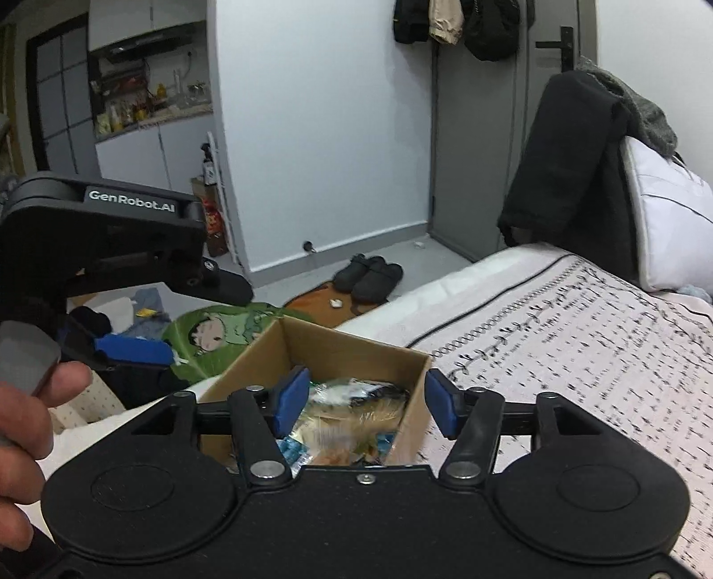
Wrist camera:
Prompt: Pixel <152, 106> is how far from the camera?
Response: 178.5 centimetres

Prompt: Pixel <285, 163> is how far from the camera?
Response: 115.4 centimetres

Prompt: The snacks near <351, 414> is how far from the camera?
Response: 25.0 centimetres

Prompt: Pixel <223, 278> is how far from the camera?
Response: 13.8 centimetres

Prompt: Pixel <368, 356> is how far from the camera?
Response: 28.0 centimetres

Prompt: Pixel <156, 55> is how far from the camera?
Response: 166.9 centimetres

